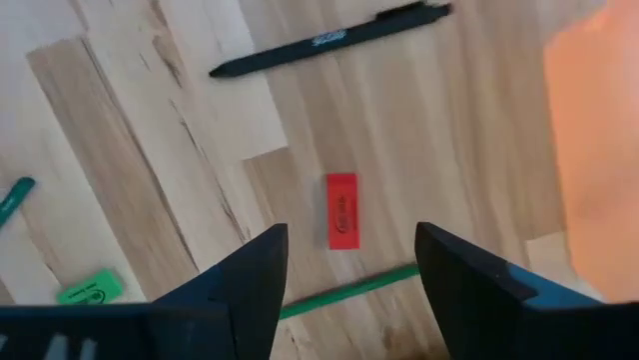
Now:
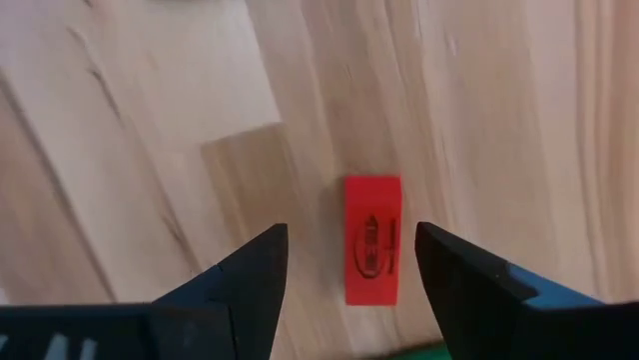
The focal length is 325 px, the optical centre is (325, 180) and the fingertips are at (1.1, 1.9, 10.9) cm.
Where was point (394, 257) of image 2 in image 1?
[356, 220]
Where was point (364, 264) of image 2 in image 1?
[339, 224]
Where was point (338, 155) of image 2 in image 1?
[321, 163]
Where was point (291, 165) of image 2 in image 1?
[295, 170]
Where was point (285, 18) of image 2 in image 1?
[288, 88]
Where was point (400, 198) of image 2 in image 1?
[357, 185]
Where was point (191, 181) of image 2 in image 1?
[237, 182]
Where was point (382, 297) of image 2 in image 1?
[351, 244]
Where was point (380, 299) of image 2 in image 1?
[350, 245]
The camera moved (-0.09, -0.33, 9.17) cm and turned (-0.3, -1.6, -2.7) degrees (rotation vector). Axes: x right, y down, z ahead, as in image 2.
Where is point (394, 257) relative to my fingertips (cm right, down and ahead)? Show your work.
In image 1: (356, 220)
Lens distortion: small
Corrected for the turn = (356, 220) rotated by (0.3, 1.6, 2.7) degrees = (363, 220)
Parallax in y = 220 - 257 = -37 px
Pixels from centre = 220 - 180 = 40 px
Depth = (focal length * move down - pixels from centre * move ahead) / parallax = (325 * (-0.33) - 40 * 9.17) / (-37) = (-107.25 - 366.8) / (-37) = -474.05 / (-37) = 12.8 cm
Right of the camera = (x - centre x) * depth / focal length = (394 - 325) * 12.8 / 325 = 2.7 cm
Down from the camera = (y - centre y) * depth / focal length = (257 - 180) * 12.8 / 325 = 3.0 cm
From the fingertips = (right, down, depth) - fingertips = (2.7, 3.0, 12.8) - (1.1, 1.9, 10.9) = (1.6, 1.1, 1.9) cm
Would the fingertips close on that exact spot? maybe
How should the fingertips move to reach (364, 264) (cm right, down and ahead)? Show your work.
In image 1: (339, 224)
Lens distortion: small
Corrected for the turn = (339, 224) rotated by (0.3, 1.6, 2.7) degrees = (346, 223)
Parallax in y = 223 - 264 = -41 px
Pixels from centre = 223 - 180 = 43 px
Depth = (focal length * move down - pixels from centre * move ahead) / parallax = (325 * (-0.33) - 43 * 9.17) / (-41) = (-107.25 - 394.31) / (-41) = -501.56 / (-41) = 12.2 cm
Right of the camera = (x - centre x) * depth / focal length = (364 - 325) * 12.2 / 325 = 1.5 cm
Down from the camera = (y - centre y) * depth / focal length = (264 - 180) * 12.2 / 325 = 3.2 cm
From the fingertips = (right, down, depth) - fingertips = (1.5, 3.2, 12.2) - (1.1, 1.9, 10.9) = (0.4, 1.3, 1.3) cm
Would the fingertips close on that exact spot? maybe
